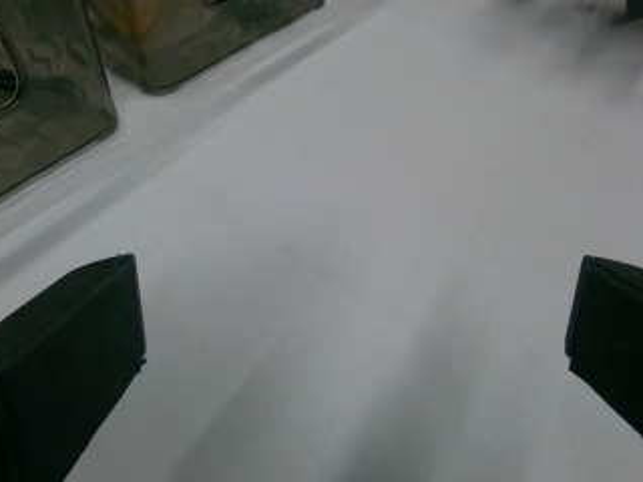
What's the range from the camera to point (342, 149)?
7.7 inches.
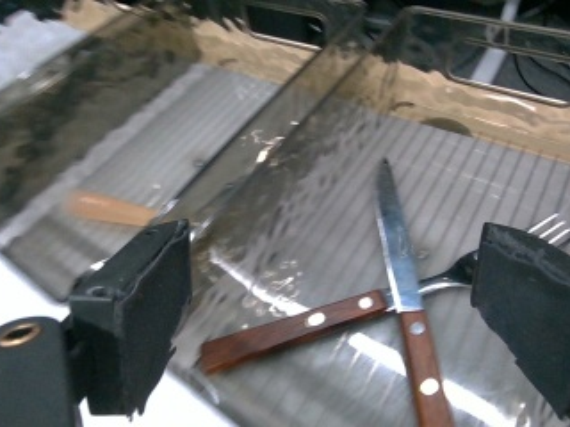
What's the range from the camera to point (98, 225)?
10.7 inches.
